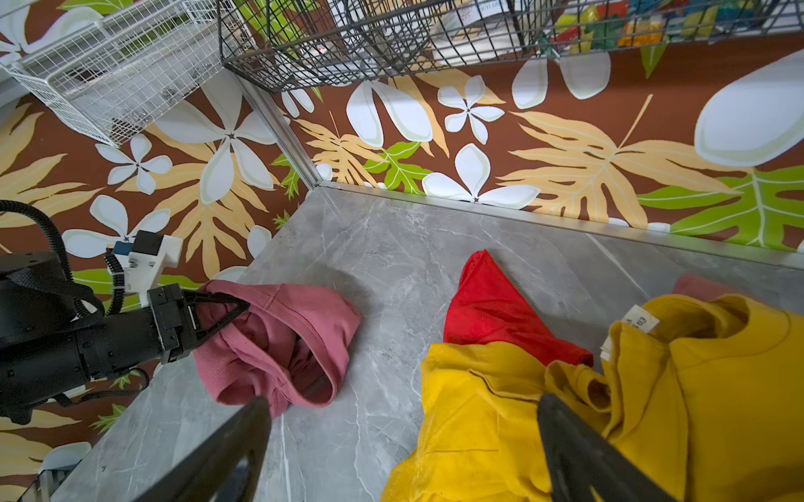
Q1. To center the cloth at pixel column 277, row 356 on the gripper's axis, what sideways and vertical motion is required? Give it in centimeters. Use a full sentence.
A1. In the gripper frame, pointing the fingers straight at the cloth at pixel column 277, row 356 calls for a shift of 16.9 centimeters left and 21.4 centimeters down.

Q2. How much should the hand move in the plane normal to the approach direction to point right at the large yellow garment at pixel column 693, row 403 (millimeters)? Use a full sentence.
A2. In the gripper's own frame, pointing the fingers straight at the large yellow garment at pixel column 693, row 403 calls for a shift of 171 millimeters right and 61 millimeters down.

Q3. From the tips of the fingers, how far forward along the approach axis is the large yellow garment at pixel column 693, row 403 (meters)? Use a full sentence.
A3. The along-axis distance from the fingertips to the large yellow garment at pixel column 693, row 403 works out to 0.045 meters.

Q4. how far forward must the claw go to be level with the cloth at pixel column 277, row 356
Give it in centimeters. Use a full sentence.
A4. Moving straight along its axis, the tool tip reaches the level of the cloth at pixel column 277, row 356 after 22.8 centimeters.

